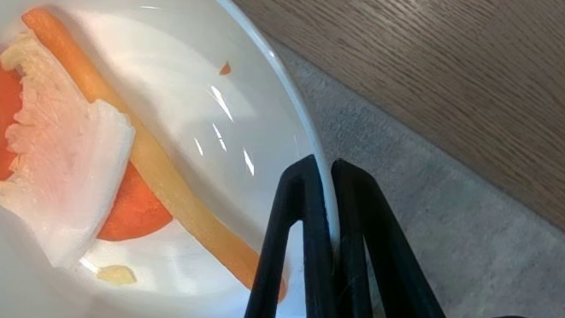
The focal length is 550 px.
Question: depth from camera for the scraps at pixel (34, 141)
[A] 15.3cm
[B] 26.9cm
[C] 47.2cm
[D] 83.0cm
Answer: [A] 15.3cm

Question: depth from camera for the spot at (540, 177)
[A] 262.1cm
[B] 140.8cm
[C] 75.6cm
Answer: [C] 75.6cm

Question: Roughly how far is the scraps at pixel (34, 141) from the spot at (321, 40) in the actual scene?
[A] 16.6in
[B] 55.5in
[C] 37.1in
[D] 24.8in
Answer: [D] 24.8in

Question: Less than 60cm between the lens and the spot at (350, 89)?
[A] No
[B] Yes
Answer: [A] No

